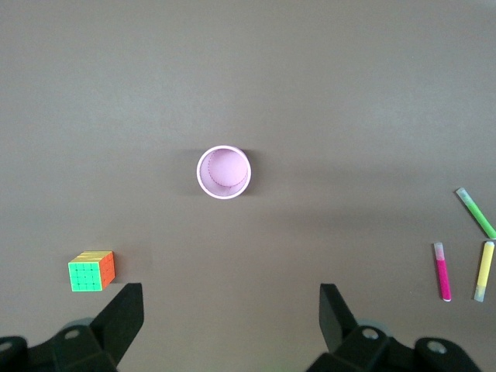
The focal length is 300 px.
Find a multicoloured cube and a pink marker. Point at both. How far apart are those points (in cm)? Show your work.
Multicoloured cube: pixel (91, 273), depth ≈ 57.2 cm
Pink marker: pixel (438, 246), depth ≈ 61.9 cm
Offset in the image plane ≈ 69.6 cm
Depth offset = 61.9 − 57.2 = 4.7 cm
Straight-line distance = √(offset in the image plane² + depth offset²) = √(69.6² + 4.7²) = 69.8 cm
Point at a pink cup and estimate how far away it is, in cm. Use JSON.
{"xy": [222, 170], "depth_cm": 59.2}
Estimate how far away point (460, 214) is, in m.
0.612
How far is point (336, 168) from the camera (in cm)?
59.6
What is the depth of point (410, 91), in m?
0.569
